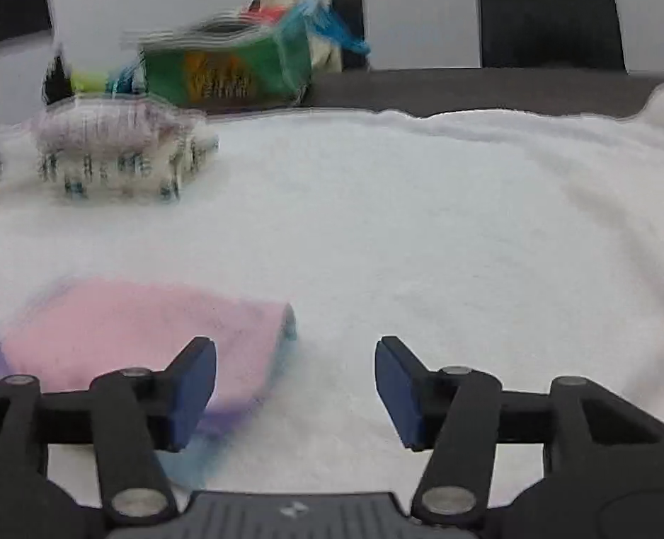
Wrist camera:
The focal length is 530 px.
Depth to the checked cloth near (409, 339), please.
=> can't see any checked cloth
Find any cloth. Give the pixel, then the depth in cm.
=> (135, 343), 19.0 centimetres
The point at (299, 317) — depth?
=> roughly 26.7 centimetres
